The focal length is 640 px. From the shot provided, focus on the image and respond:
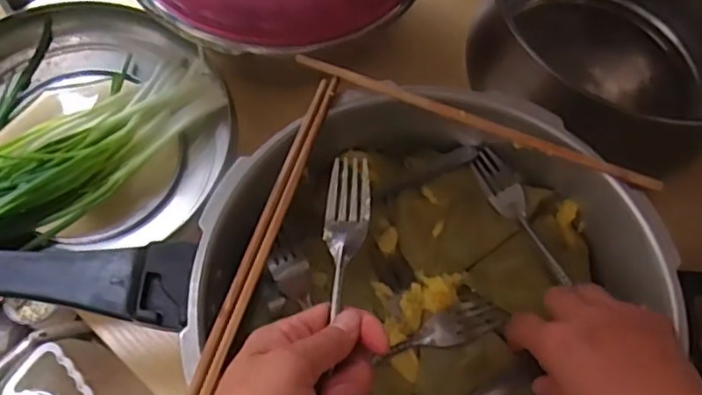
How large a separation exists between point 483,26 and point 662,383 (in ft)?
1.144

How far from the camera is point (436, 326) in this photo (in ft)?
1.330

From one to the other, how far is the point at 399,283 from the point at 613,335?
13.8cm

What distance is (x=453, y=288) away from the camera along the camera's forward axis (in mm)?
419

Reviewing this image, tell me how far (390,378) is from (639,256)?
0.558 ft

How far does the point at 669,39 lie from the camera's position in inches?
24.28

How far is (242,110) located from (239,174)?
19.1cm

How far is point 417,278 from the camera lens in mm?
421

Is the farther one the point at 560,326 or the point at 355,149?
the point at 355,149

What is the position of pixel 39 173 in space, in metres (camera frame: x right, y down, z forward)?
(-0.234, -0.018, 0.477)

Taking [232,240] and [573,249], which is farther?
[573,249]

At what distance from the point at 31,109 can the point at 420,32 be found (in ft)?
1.262

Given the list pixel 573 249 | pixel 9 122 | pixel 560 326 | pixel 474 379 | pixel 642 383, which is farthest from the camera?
pixel 9 122

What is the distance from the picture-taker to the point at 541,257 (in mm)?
431

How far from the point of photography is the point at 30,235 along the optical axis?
0.498 meters

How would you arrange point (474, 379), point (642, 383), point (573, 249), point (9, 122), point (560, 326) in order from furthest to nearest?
point (9, 122) → point (573, 249) → point (474, 379) → point (560, 326) → point (642, 383)

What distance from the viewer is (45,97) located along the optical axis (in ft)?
1.797

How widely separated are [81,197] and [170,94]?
0.368 feet

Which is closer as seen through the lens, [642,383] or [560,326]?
[642,383]

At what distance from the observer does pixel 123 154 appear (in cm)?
51.6

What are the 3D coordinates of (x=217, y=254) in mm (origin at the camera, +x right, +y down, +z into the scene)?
(-77, 33, 367)

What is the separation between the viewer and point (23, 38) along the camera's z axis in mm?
552

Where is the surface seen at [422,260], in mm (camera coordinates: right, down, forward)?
(48, 42, 427)
